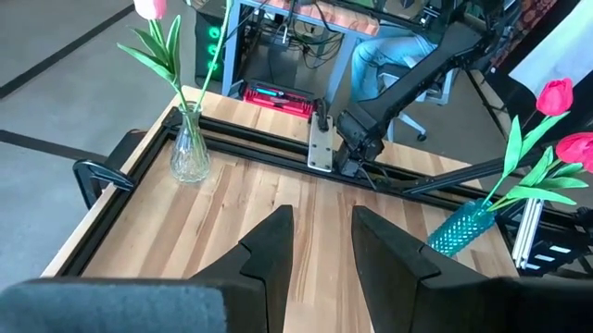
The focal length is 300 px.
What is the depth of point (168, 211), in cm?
48.6
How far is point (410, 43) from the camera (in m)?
1.77
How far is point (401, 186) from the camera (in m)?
0.63
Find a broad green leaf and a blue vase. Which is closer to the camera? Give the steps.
Broad green leaf: pixel (515, 140), depth: about 42.4 cm
Blue vase: pixel (470, 221), depth: about 49.5 cm
Comparison: 42.4 < 49.5
Closer: broad green leaf
